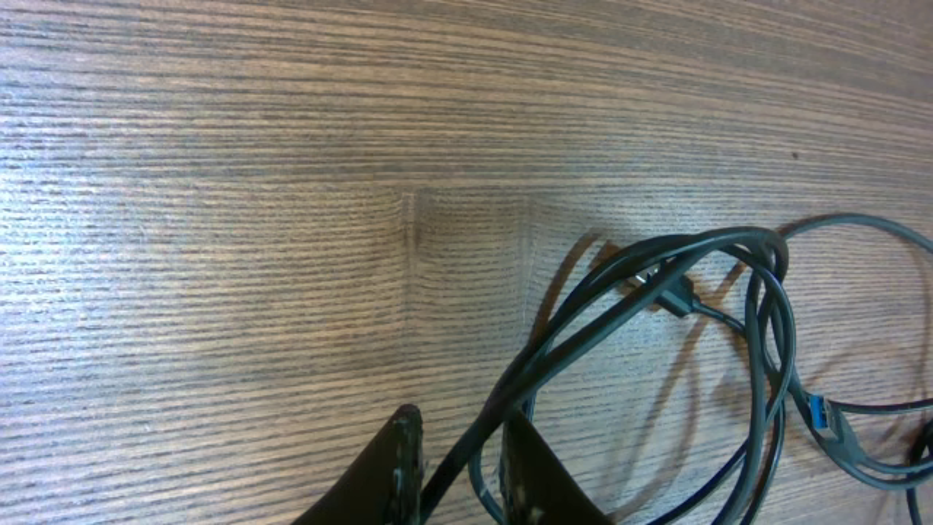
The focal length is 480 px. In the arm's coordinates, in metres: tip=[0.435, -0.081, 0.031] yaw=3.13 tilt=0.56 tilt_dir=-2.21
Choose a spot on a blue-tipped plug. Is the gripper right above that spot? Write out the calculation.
Blue-tipped plug: pixel (824, 419)
Spot straight below the gripper: (411, 379)
Error right in the image ≈ 0.178 m
Error up in the image ≈ -0.032 m
Image right, in the arm's axes = (cos(yaw), sin(yaw)) = (cos(3.13), sin(3.13)) = (-1.000, 0.012)
Image up, in the arm's axes = (-sin(yaw), cos(yaw)) = (-0.012, -1.000)
Move = error right · image right + error up · image up = 0.178 · (-1.000, 0.012) + (-0.032) · (-0.012, -1.000) = (-0.178, 0.034) m
Goal = tip + move = (0.435, -0.081) + (-0.178, 0.034) = (0.257, -0.047) m
Distance to move = √((-0.178)² + 0.034²) = 0.181 m
Lined up (within 0.02 m)? 0.181 ≥ 0.02, so no
